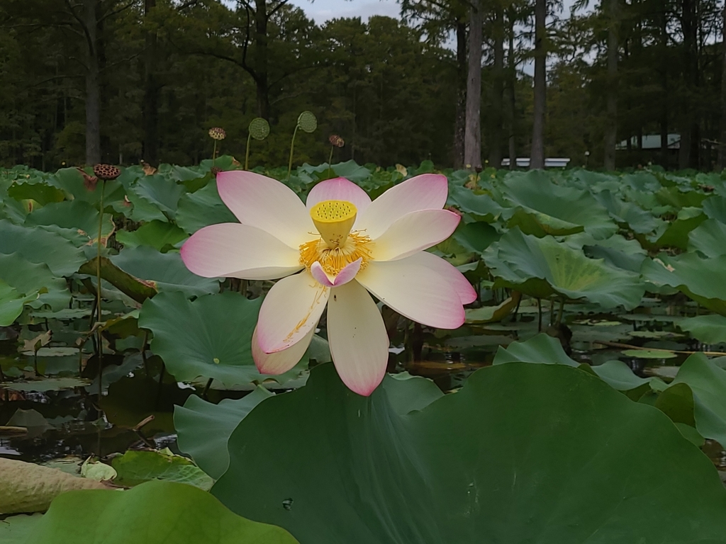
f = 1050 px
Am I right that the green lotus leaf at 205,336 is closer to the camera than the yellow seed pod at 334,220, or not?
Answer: No
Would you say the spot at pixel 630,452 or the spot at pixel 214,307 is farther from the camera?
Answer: The spot at pixel 214,307
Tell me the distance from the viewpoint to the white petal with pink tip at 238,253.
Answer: 29.8in
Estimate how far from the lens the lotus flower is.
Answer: 30.4in
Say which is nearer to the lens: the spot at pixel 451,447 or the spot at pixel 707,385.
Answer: The spot at pixel 451,447
